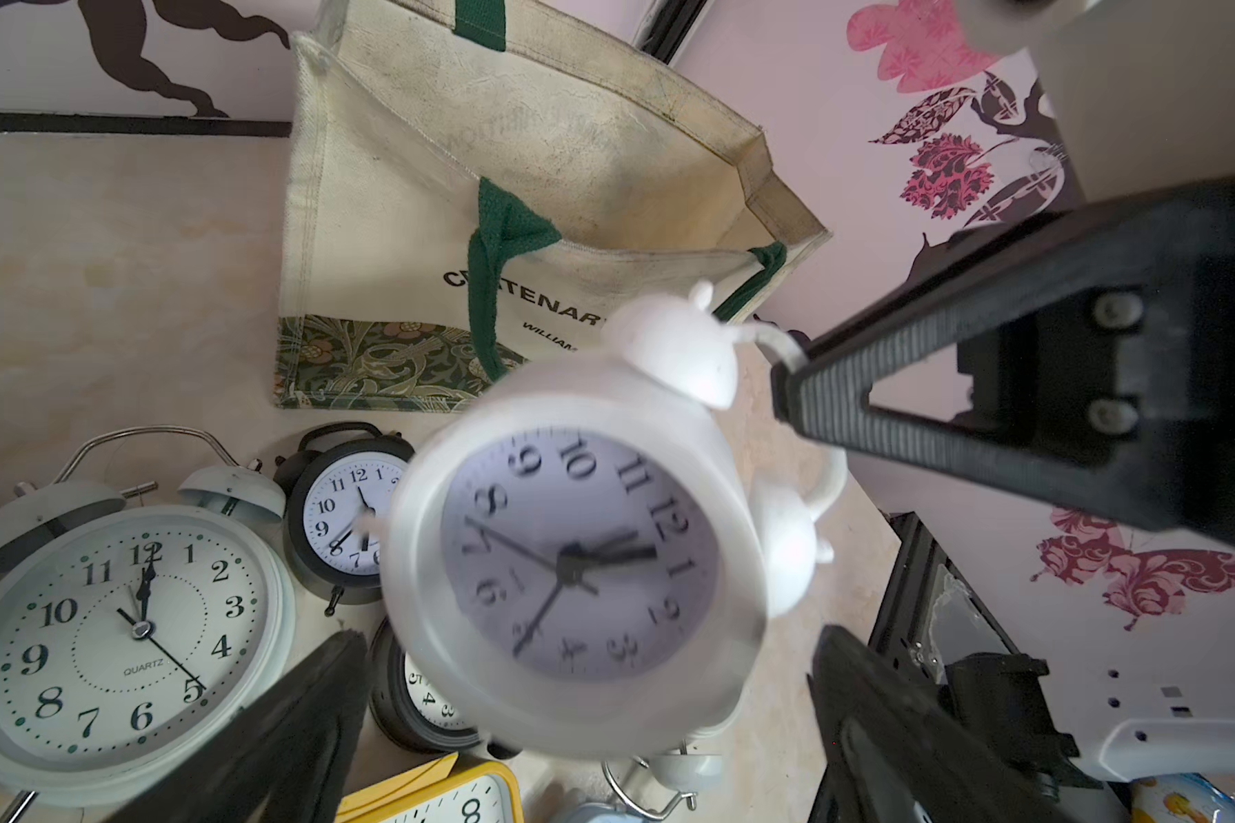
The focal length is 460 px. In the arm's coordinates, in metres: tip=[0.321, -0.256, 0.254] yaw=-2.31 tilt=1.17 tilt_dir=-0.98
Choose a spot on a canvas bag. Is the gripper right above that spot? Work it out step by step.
Canvas bag: at (417, 179)
Spot straight below the gripper: (395, 722)
Gap right in the image ~ -0.060 m (measured in the arm's xy plane; from this camera angle, the point appears right of the landing spot)
Gap up in the image ~ 0.161 m
Image right, in the arm's axes = (cos(yaw), sin(yaw)) = (cos(-2.31), sin(-2.31)) = (-0.674, -0.739)
Image up, in the arm's axes = (-sin(yaw), cos(yaw)) = (0.739, -0.674)
Move = gap right * image right + gap up * image up = -0.060 * (-0.674, -0.739) + 0.161 * (0.739, -0.674) = (0.159, -0.064) m
New position = tip + move = (0.321, -0.256) + (0.159, -0.064) = (0.480, -0.320) m
Distance to move = sqrt(0.159**2 + (-0.064)**2) = 0.171 m
Lined up (within 0.02 m)? 0.171 >= 0.02, so no
